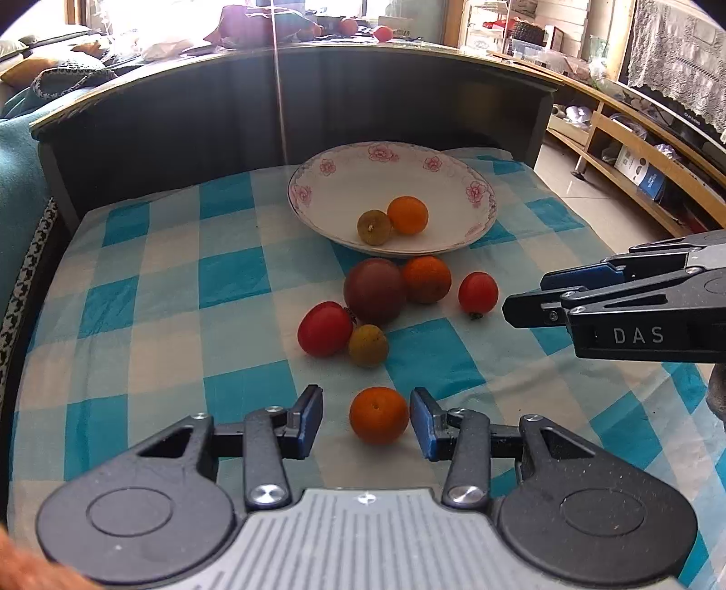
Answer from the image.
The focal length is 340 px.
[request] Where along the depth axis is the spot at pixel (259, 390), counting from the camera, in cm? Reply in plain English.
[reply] The distance from the camera to the spot at pixel (259, 390) is 18.9 cm.
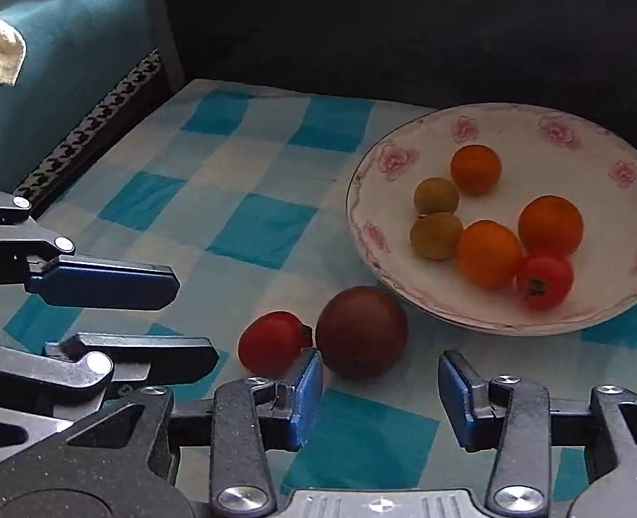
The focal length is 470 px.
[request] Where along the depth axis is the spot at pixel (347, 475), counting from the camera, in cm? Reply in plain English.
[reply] The distance from the camera to the spot at pixel (347, 475) is 18.5 cm.
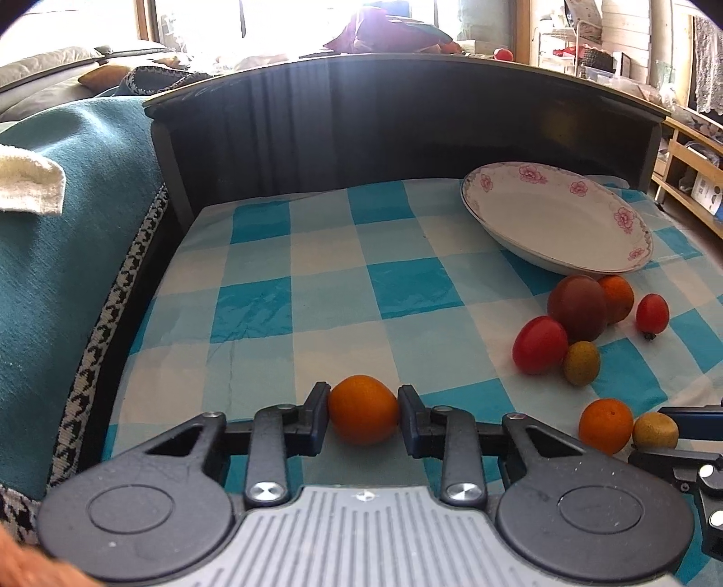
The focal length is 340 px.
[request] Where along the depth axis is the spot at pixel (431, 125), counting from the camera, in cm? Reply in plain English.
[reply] The distance from the camera to the spot at pixel (431, 125) is 28.5 cm.
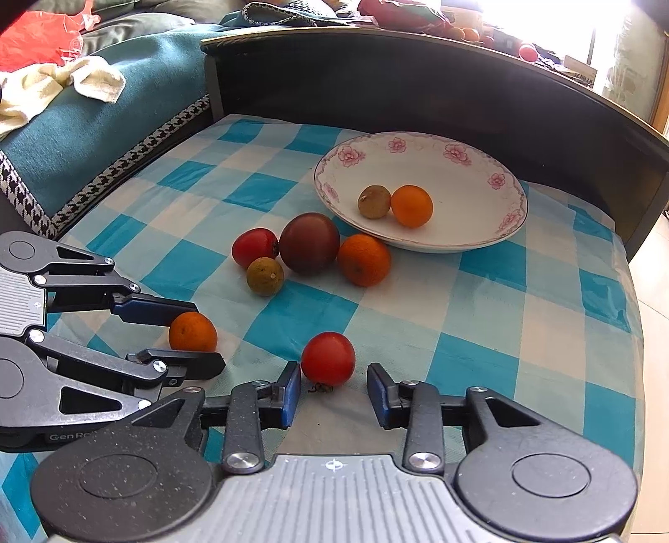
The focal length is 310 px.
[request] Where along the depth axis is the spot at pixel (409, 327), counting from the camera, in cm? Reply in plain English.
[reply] The distance from the camera to the spot at pixel (409, 327) is 18.8 cm.
